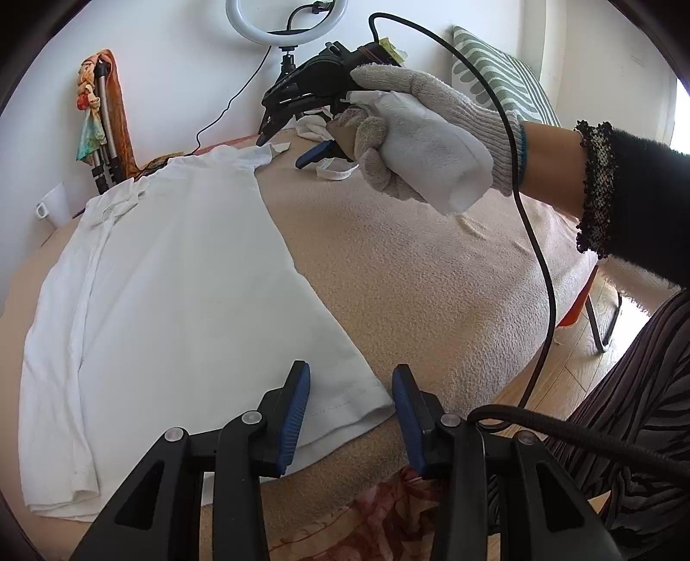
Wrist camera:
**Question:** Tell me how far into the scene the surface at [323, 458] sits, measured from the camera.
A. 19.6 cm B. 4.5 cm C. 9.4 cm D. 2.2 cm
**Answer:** C

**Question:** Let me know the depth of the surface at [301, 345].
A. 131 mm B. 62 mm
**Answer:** A

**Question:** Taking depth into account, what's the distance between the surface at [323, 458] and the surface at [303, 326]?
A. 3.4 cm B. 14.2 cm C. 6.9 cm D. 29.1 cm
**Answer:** C

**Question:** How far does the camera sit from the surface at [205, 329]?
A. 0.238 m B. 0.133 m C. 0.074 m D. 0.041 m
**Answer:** B

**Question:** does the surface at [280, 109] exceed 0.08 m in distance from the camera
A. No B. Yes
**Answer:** B

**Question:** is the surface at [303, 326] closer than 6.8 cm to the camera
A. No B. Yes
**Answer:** A

